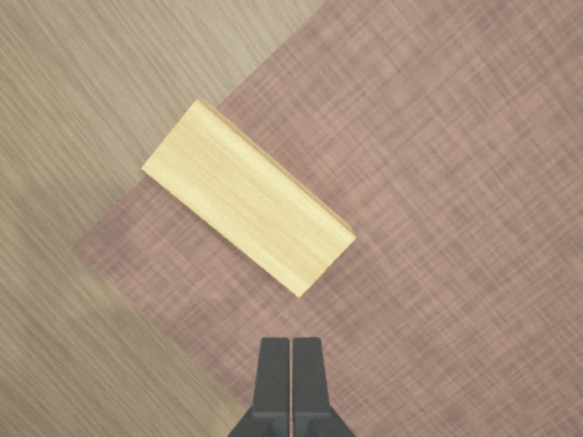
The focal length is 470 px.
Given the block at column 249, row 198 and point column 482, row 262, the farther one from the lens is point column 482, row 262.
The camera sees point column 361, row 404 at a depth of 25.6cm.
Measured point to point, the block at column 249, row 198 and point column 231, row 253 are 4.2cm apart.
